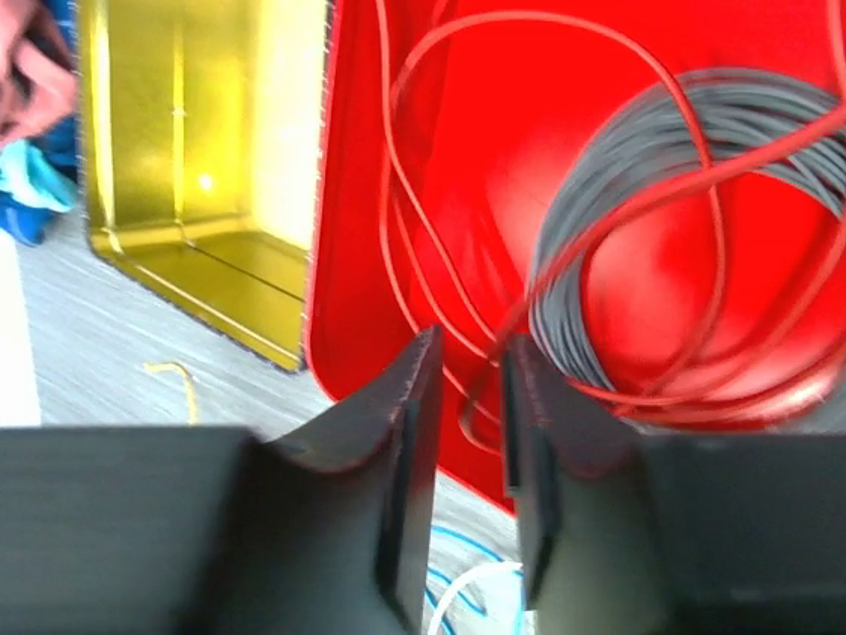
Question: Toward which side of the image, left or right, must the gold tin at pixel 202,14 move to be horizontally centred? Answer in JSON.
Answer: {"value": "right"}

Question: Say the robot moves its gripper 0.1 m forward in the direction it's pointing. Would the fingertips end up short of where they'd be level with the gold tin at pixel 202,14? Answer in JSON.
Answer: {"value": true}

